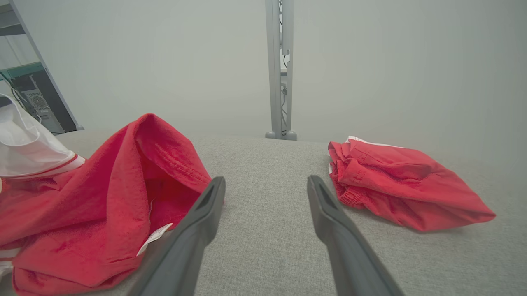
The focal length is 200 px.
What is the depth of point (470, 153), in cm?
62.2
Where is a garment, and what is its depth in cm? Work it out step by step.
Position in the image: (103, 193)
Edge pixels: (81, 165), (130, 273)
Apparent span = sqrt((130 - 81)^2 + (273 - 165)^2) = 119 px
Real span ≈ 11.0 cm
Depth = focal length * real span / apparent span = 200 * 11.0 / 119 = 18.5 cm
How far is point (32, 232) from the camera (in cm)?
17.3
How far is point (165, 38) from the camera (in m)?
0.657
